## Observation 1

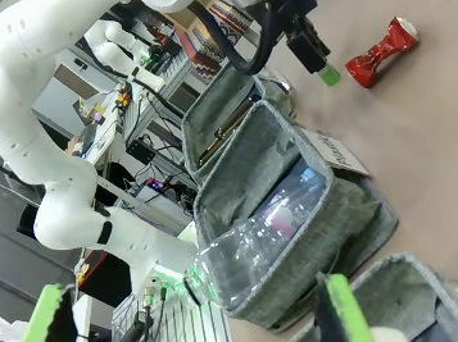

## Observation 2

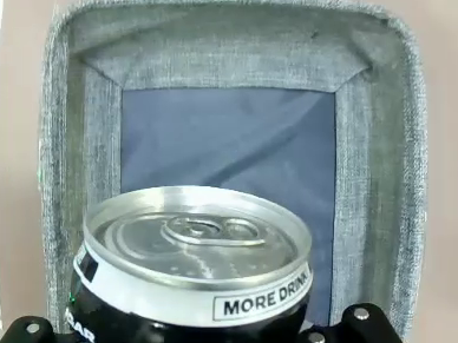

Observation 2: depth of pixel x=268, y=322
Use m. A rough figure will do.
Close to 0.10 m.
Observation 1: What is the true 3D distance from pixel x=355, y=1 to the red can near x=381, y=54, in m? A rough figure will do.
Around 0.29 m, point to point.
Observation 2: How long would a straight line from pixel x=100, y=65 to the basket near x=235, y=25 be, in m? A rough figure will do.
Somewhere around 0.10 m.
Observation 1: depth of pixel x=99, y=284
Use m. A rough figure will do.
Roughly 2.26 m from the viewpoint.
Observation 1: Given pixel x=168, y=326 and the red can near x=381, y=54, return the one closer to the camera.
That's the red can near x=381, y=54.
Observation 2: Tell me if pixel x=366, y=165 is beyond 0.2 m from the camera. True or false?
true
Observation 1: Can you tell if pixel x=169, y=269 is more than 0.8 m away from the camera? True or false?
true
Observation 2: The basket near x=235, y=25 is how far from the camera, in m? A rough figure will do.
Close to 0.28 m.
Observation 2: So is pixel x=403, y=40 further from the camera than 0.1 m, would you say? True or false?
true
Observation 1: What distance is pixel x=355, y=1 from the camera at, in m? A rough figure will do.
It's 0.90 m away.
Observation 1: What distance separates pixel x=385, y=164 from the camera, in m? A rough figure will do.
Looks like 0.59 m.
